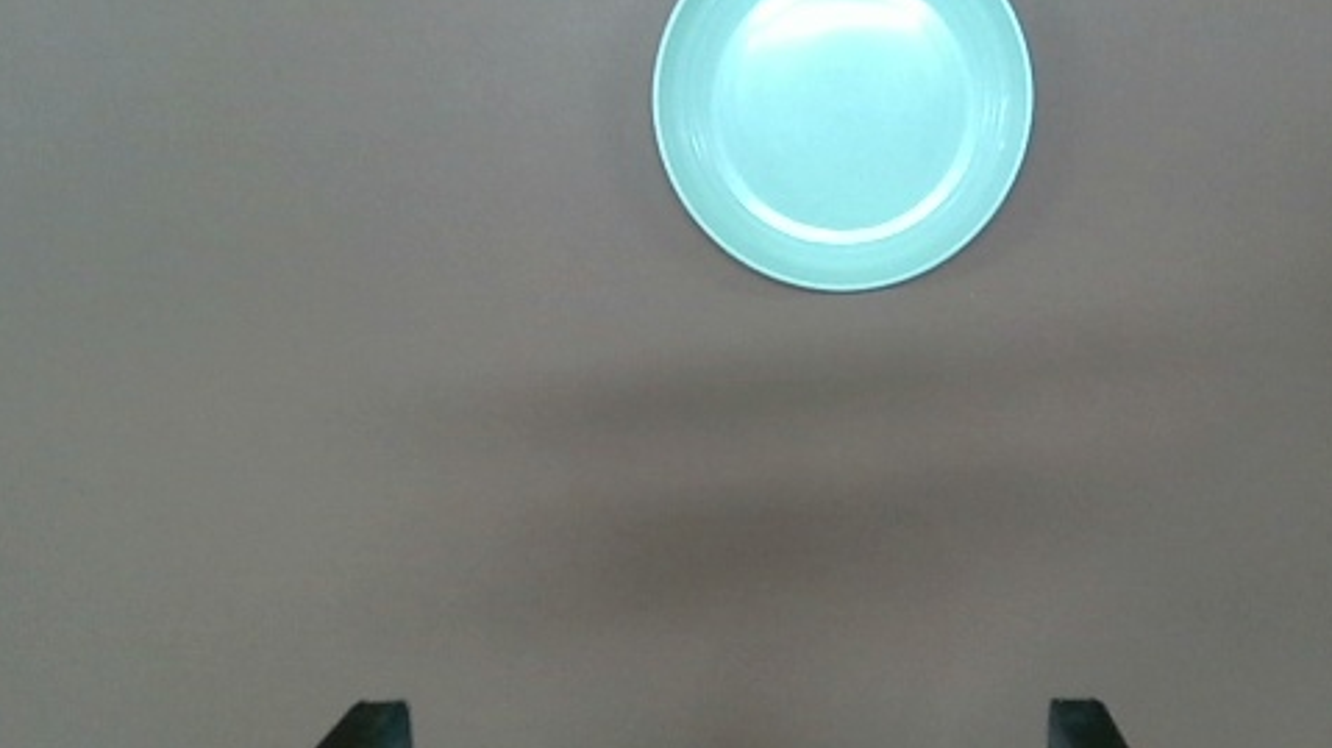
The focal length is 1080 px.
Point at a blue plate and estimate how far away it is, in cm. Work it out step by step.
Position in the image: (843, 73)
Endpoints: (654, 98), (1030, 98)
Size in the image = 1030 − 654 = 376 px
True size ≈ 19.6 cm
Distance from the camera = focal length × true size / size in the image = 1080 × 19.6 / 376 = 56.3 cm
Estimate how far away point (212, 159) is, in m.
0.584
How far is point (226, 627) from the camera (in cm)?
63.5
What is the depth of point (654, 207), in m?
0.594
